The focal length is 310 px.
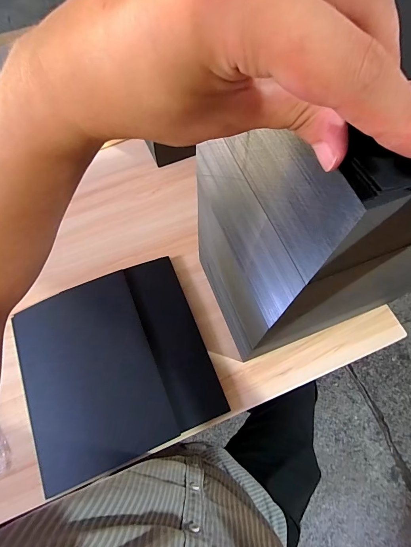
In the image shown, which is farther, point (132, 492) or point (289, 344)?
point (289, 344)

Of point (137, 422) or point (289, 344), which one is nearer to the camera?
point (137, 422)

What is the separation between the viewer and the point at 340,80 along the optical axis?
0.274 ft

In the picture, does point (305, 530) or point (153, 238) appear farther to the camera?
point (305, 530)

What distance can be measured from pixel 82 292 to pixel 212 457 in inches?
15.20

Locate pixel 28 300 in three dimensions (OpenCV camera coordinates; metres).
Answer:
(-0.325, 0.050, 0.562)

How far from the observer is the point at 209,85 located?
9.7cm

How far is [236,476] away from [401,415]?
931 mm

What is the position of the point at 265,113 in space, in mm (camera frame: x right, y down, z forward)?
(24, -63, 120)

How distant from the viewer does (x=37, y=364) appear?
506mm

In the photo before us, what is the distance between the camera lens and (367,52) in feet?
0.267

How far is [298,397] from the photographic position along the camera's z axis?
69.9 centimetres

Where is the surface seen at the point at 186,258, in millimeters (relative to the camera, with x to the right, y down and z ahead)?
(-36, -29, 594)

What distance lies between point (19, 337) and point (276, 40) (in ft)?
1.918

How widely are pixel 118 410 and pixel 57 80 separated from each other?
46.3 cm

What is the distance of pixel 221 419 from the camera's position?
1.539 feet

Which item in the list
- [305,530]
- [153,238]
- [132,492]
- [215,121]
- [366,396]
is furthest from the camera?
[366,396]

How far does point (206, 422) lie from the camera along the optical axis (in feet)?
1.536

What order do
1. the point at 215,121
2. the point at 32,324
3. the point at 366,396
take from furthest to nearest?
the point at 366,396, the point at 32,324, the point at 215,121

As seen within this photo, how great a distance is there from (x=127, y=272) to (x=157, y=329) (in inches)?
4.70

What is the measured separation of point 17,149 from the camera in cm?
13.7

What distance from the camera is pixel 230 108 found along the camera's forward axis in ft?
0.375

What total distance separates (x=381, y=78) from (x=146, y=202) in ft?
1.971
